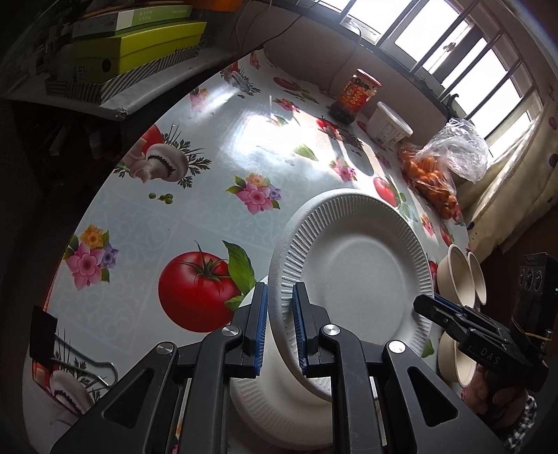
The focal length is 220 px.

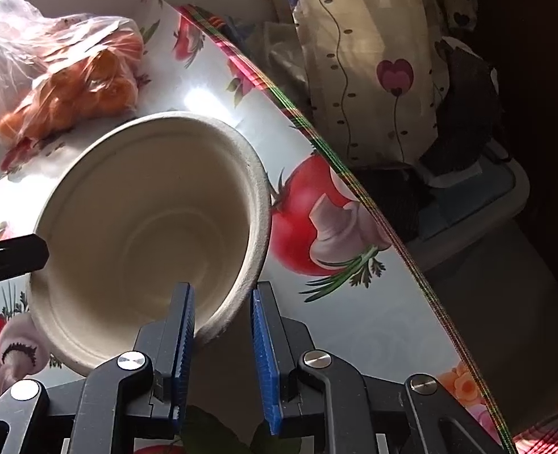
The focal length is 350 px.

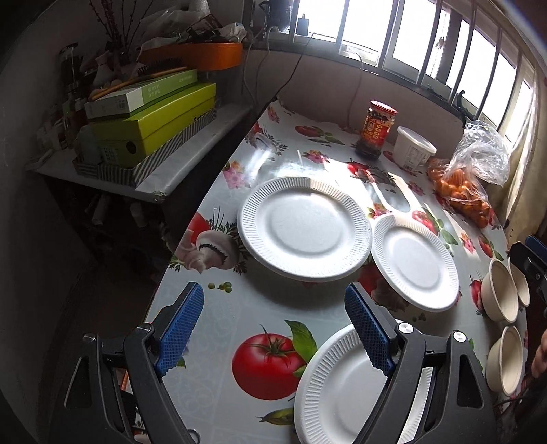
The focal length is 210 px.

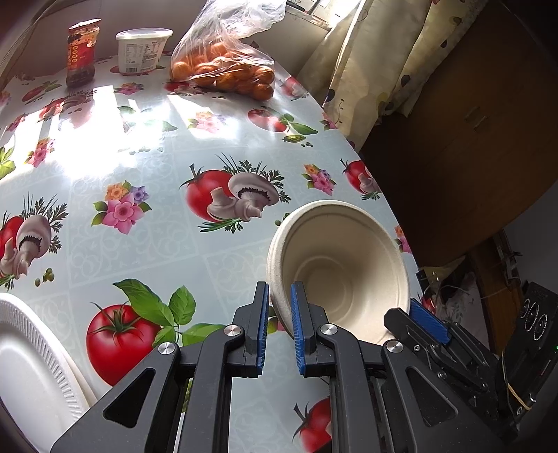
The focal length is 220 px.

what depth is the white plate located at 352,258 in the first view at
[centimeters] I'd estimate 16.0 cm.
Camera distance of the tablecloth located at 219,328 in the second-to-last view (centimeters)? About 18.1 cm.
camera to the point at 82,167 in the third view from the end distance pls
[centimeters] It's 17.1 cm away.
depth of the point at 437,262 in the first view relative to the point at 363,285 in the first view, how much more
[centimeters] The point at 437,262 in the first view sits 18.1 cm further back.
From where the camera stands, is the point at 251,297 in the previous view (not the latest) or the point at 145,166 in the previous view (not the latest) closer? The point at 251,297 in the previous view (not the latest), it seems.
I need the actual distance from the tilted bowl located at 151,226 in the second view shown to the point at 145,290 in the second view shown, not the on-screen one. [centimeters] ~3.8 cm
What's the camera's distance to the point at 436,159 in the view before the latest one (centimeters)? The point at 436,159 in the view before the latest one sits about 45.7 cm away.
